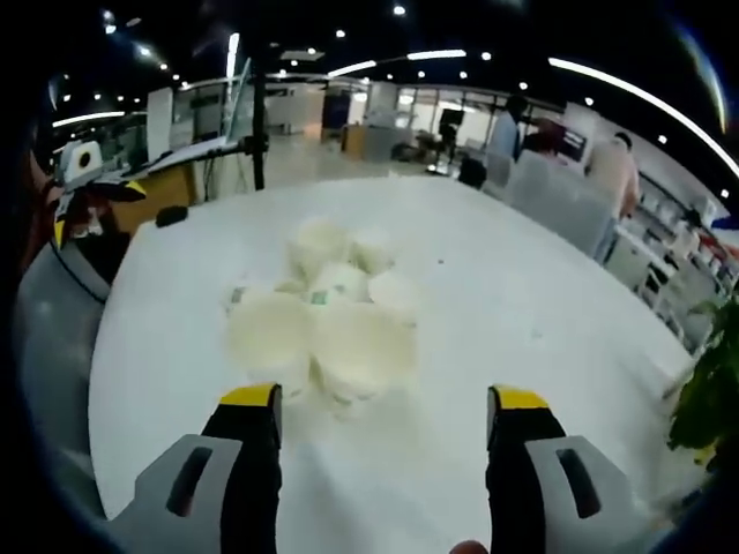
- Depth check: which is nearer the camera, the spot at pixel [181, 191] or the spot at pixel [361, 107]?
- It's the spot at pixel [181, 191].
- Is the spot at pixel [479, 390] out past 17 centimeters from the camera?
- Yes
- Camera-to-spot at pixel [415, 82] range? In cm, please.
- 437 centimeters or so.
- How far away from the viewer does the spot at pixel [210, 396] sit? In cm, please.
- Roughly 17 centimeters from the viewpoint.
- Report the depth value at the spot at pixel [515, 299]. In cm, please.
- Around 37 centimeters.
